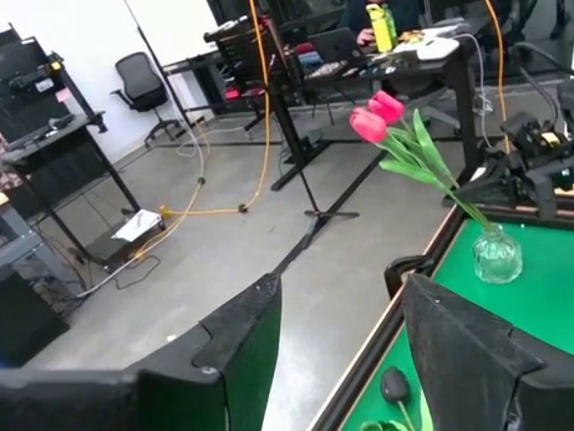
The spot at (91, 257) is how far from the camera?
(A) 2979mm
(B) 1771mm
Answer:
A
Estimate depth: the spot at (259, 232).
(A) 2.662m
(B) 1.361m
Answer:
A
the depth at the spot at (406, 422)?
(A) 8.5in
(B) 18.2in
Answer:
B
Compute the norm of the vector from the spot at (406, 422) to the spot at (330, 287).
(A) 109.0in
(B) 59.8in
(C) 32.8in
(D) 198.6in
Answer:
B
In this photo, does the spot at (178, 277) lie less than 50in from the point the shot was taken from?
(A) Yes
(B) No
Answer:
B
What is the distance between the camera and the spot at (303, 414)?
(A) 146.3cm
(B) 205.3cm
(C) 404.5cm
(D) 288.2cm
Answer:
A
